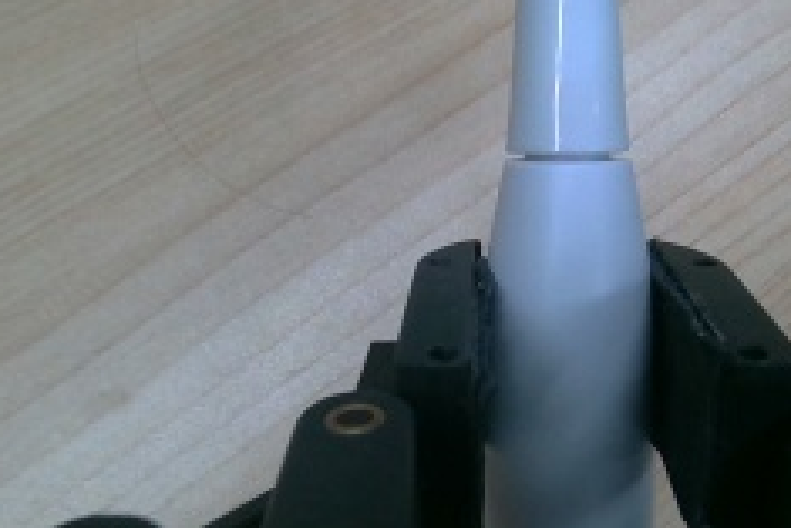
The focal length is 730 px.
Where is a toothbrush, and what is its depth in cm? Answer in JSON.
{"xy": [570, 482], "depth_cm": 9.3}
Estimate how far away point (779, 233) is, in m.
0.166
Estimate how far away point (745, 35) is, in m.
0.175
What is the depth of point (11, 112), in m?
0.159
